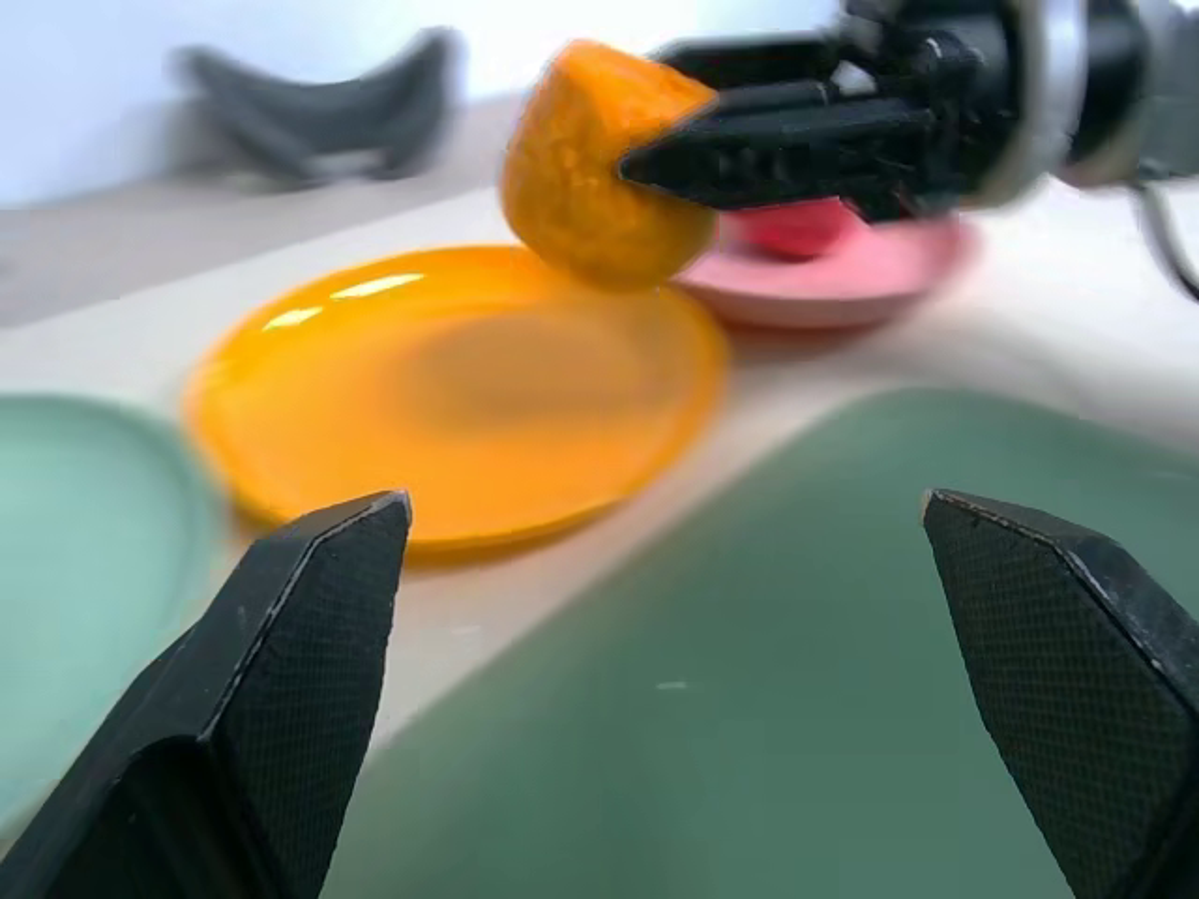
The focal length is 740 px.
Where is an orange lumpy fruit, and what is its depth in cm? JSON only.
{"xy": [602, 102], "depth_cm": 18.4}
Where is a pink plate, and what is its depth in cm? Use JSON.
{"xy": [827, 281], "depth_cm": 35.8}
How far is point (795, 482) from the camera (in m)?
0.249
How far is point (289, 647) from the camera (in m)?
0.067
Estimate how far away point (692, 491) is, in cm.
24.7
